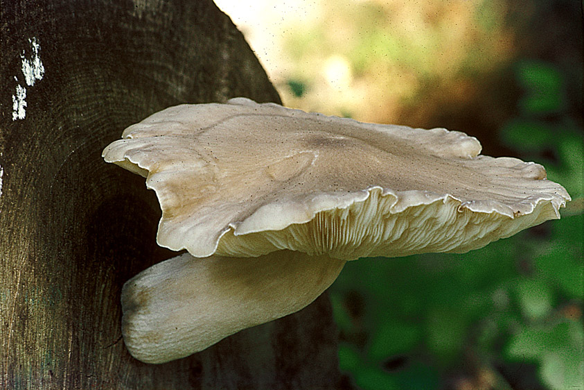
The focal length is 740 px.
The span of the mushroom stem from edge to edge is 0.024 meters.
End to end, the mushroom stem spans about 0.071 meters.
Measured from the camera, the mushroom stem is 0.224 meters away.
